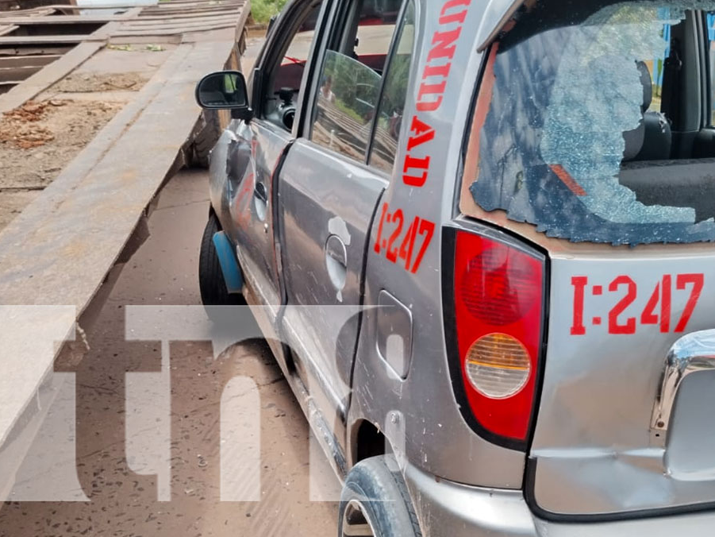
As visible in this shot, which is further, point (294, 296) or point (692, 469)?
point (294, 296)

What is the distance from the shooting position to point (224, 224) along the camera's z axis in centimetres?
421

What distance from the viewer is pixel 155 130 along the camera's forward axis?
167 inches

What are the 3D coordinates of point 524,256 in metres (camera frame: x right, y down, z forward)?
(0.32, -0.02, 1.61)

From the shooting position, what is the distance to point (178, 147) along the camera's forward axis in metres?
3.92

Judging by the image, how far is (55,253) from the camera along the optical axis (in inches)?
108

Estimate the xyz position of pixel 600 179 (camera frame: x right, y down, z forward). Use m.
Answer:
(0.49, -0.18, 1.69)

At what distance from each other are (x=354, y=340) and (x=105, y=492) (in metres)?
1.54

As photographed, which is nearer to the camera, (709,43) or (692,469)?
(692,469)

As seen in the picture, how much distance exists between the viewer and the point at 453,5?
1.92m

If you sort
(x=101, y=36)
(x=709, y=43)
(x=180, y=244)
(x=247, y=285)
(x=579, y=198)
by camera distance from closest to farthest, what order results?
(x=579, y=198) < (x=709, y=43) < (x=247, y=285) < (x=180, y=244) < (x=101, y=36)

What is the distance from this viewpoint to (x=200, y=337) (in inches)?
181

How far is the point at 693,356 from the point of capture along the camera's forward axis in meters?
1.62

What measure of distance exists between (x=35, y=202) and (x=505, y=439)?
7.64 ft

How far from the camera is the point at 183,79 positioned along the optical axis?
5425 millimetres

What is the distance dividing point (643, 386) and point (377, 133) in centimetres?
100

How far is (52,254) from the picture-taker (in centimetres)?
274

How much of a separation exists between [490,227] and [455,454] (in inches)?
18.4

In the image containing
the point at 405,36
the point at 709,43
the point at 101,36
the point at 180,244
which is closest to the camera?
the point at 405,36

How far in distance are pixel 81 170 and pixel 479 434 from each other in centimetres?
258

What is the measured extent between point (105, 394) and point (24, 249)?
4.54 ft

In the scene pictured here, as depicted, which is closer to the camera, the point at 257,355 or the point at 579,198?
the point at 579,198

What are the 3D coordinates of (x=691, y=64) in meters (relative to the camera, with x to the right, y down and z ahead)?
(1.30, -0.79, 3.23)
